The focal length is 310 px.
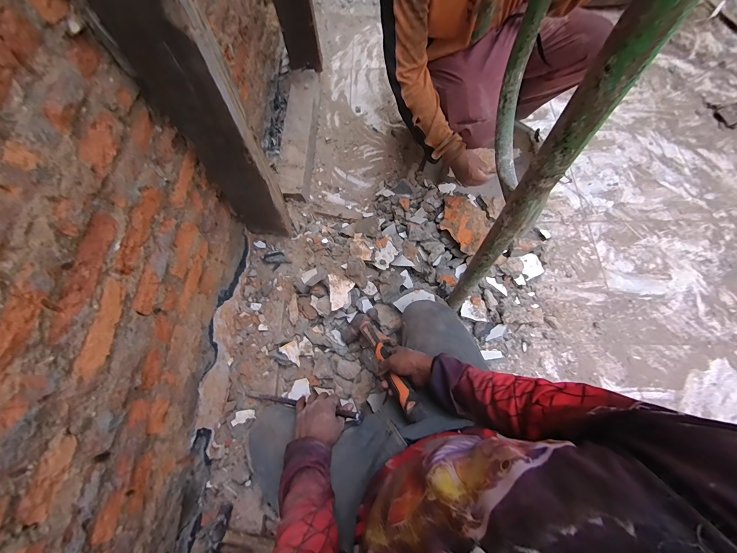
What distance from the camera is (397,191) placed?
1007 mm

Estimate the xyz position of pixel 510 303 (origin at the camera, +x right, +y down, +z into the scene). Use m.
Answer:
(0.402, 0.077, 0.876)

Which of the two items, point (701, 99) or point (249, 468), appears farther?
point (701, 99)

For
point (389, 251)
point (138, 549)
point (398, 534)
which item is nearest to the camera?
point (398, 534)

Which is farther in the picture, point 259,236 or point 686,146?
point 686,146

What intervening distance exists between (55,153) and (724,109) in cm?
189.9

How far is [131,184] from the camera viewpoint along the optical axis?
0.52 meters

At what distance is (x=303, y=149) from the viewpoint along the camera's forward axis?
41.36 inches

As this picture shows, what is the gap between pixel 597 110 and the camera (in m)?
0.29

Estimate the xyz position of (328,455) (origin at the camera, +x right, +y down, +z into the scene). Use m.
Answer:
(-0.070, 0.309, 0.535)

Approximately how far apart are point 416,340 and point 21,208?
634 mm

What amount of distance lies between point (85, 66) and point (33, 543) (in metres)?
0.62

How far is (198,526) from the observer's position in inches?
25.78

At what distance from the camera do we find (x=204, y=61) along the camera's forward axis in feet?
1.53

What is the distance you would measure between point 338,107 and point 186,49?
86.9 cm

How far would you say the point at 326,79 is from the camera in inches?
50.06

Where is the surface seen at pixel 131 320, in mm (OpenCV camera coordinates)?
(-394, 73, 513)

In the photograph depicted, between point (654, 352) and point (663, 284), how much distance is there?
0.22 m

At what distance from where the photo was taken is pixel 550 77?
78.6 cm

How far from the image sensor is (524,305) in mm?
880

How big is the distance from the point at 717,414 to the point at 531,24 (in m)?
1.00

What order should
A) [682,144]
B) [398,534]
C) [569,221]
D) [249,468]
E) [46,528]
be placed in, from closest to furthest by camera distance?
[398,534], [46,528], [249,468], [569,221], [682,144]

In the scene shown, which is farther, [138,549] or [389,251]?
[389,251]
